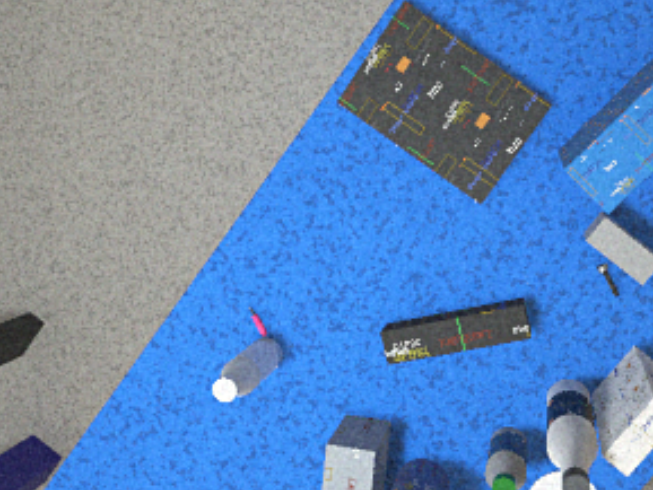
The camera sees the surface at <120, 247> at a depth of 195.1 centimetres.
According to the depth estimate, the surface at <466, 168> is 91.5 centimetres from the camera.
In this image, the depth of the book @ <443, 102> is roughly 90.8 centimetres.
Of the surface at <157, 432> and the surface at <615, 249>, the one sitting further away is the surface at <157, 432>.
